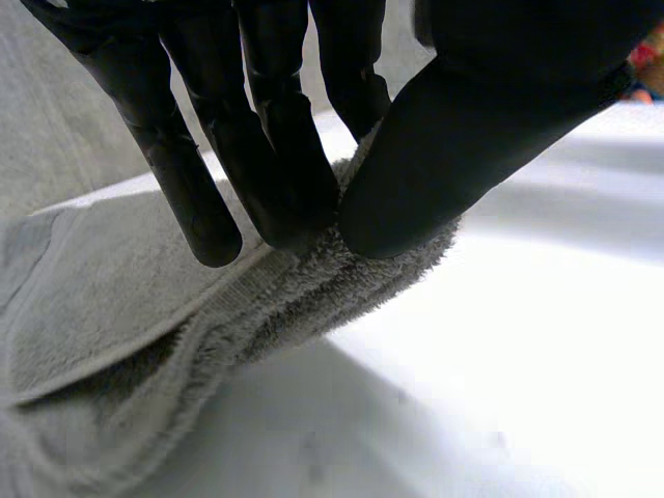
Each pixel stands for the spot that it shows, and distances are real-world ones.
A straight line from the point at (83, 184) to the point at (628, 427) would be 76.6cm long.
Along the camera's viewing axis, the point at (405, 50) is 104.4cm out.
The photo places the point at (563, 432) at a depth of 17.8cm.
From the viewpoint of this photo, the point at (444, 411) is 19.5cm away.
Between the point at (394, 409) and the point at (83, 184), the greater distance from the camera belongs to the point at (83, 184).
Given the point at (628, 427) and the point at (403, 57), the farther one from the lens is the point at (403, 57).
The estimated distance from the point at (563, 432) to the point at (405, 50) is 105.7cm.
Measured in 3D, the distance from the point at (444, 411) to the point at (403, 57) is 103.7cm.
